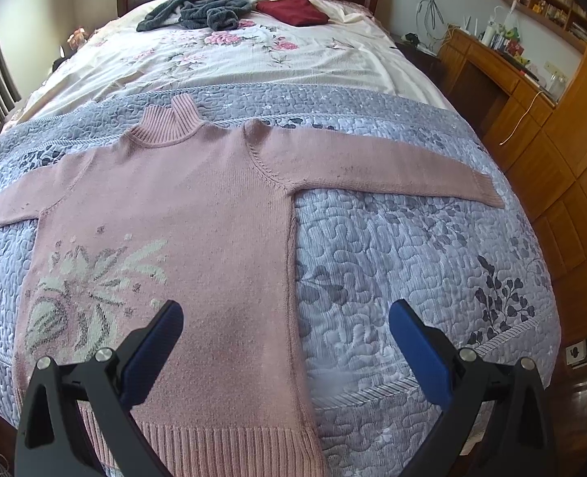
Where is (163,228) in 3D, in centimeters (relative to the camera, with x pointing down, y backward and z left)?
(-1.3, -31.1, 17.7)

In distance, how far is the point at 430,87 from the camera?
0.685 m

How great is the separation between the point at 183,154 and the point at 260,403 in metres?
0.400

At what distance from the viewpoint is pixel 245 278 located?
0.281 m

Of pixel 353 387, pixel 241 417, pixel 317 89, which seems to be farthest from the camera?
pixel 317 89

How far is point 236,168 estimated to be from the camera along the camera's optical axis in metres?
0.375

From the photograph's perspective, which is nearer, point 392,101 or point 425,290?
point 425,290

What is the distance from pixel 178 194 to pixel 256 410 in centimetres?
30.7

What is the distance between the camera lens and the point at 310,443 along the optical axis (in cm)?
19.1

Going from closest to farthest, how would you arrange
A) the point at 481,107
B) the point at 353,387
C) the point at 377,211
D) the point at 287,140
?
the point at 353,387 < the point at 377,211 < the point at 287,140 < the point at 481,107

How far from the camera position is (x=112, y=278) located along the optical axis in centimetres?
26.0

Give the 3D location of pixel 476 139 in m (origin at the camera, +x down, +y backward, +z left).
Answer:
(-0.282, -0.538, -0.533)

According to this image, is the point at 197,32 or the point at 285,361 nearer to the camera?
the point at 285,361

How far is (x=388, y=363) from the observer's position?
25.2 centimetres

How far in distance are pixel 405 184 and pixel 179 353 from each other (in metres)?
0.409

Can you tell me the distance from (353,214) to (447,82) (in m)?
1.990

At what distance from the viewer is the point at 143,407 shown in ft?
0.623

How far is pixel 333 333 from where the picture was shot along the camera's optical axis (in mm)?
265

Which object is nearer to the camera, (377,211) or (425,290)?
(425,290)

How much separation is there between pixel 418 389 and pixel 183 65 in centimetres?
93.9

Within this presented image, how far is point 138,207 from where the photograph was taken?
1.065 ft

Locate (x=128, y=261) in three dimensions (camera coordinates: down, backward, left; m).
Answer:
(0.031, -0.276, 0.215)

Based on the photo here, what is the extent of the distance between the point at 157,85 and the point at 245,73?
0.238 meters
